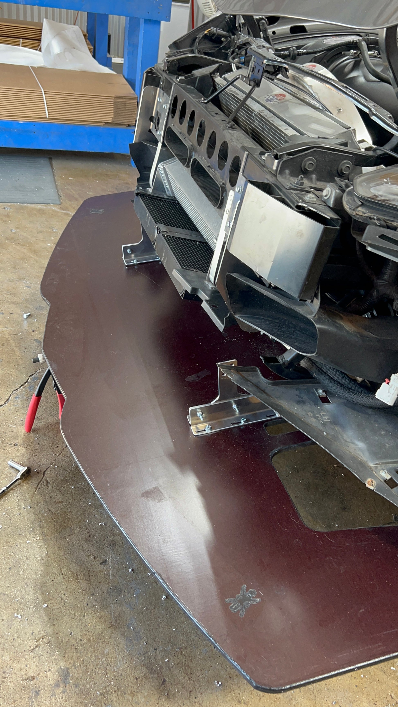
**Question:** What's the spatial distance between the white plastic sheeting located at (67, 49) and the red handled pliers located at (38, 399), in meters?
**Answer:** 2.61

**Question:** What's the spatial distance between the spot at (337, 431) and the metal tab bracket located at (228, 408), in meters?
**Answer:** 0.26

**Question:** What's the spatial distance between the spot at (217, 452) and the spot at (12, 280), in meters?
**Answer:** 1.17

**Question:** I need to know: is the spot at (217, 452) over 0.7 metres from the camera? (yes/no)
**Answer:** Yes.

